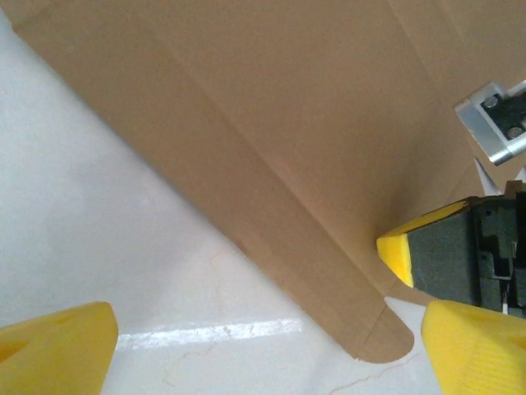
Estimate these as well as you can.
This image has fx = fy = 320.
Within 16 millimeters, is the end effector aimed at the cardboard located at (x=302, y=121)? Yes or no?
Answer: no
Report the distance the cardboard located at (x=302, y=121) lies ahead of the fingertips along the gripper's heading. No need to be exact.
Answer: About 6 inches along the axis.
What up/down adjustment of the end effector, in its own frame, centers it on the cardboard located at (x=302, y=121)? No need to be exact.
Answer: Go 1 inch up.
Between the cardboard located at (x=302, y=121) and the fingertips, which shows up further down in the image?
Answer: In the image, the fingertips appear further down.
